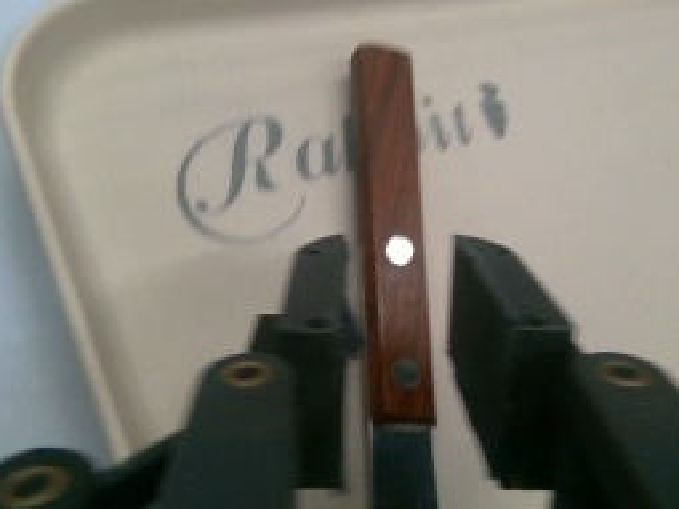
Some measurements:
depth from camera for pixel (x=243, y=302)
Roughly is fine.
It's roughly 12 centimeters from the lens.
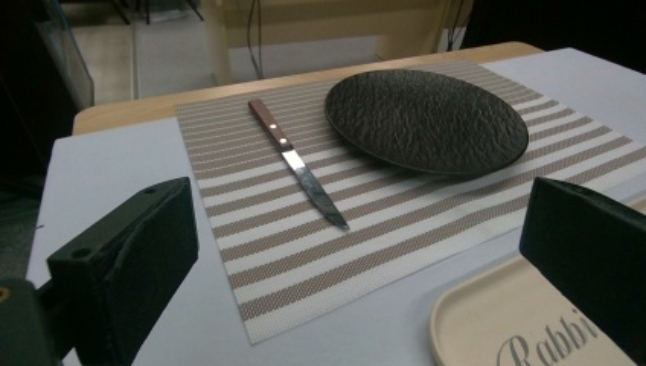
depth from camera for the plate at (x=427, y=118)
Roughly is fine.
It's roughly 37 centimeters from the lens.
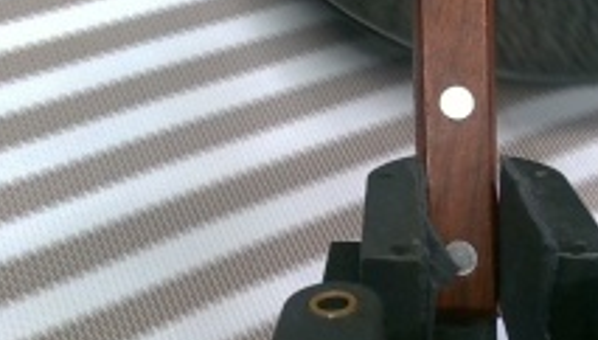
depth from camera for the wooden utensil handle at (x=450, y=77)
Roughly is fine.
It's roughly 9 centimeters from the lens.
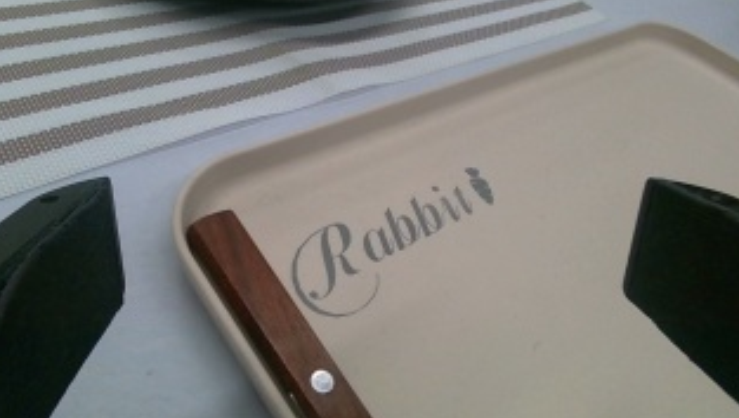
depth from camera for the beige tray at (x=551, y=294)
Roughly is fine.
It's roughly 19 centimeters from the lens.
